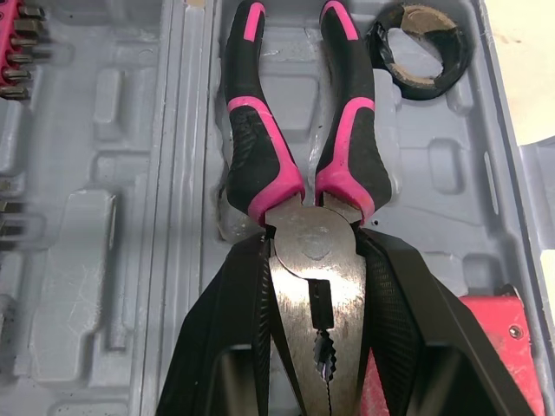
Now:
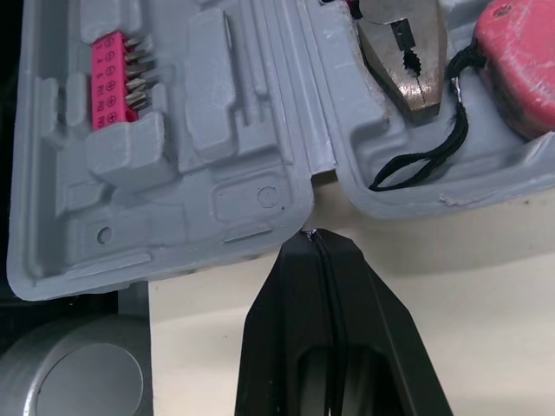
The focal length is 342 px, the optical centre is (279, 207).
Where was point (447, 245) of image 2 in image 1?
out of view
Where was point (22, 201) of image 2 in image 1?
out of view
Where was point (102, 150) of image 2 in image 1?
out of view
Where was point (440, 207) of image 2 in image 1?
out of view
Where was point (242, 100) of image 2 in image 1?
[107, 319]
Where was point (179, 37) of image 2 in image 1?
[57, 193]
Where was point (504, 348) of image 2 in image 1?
out of view
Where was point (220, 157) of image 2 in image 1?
[63, 388]
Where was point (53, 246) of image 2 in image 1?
out of view
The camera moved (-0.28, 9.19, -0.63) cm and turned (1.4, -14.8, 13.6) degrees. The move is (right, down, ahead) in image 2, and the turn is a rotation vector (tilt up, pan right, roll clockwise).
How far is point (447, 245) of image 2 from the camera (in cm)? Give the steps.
Same point in image 1: out of view, so can't triangulate
Estimated depth ≈ 10.9 cm
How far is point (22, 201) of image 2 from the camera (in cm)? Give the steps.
Same point in image 1: out of view, so can't triangulate
Estimated depth ≈ 13.9 cm
